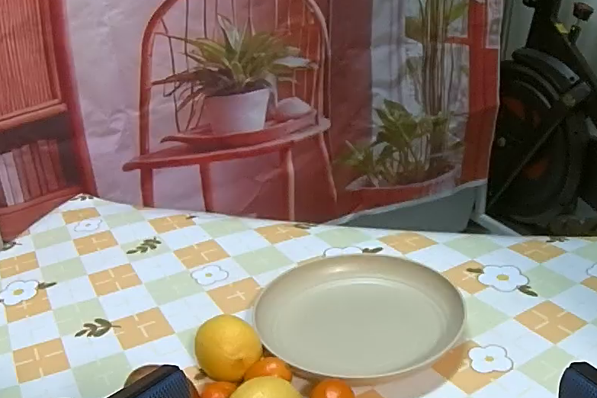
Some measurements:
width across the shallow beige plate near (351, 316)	196 millimeters
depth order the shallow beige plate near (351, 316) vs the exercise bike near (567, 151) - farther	The exercise bike
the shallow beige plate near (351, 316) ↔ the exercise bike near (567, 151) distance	1083 millimeters
